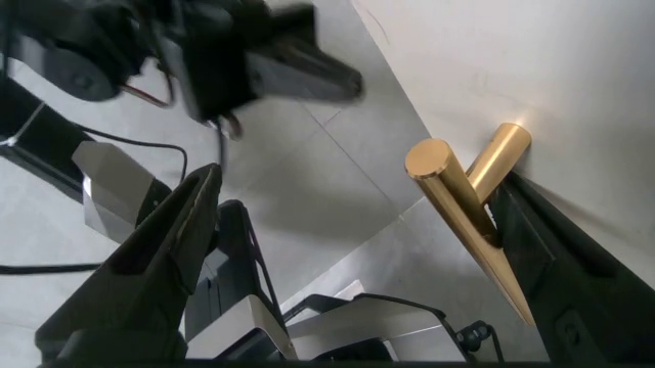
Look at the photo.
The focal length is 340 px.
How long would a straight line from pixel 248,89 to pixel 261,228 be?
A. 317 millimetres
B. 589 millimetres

B.

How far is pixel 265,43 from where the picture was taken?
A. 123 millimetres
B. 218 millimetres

B.

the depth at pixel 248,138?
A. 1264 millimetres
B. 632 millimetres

B.

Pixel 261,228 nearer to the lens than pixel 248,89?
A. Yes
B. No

B.

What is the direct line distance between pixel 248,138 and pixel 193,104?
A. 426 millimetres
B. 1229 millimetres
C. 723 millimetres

A.

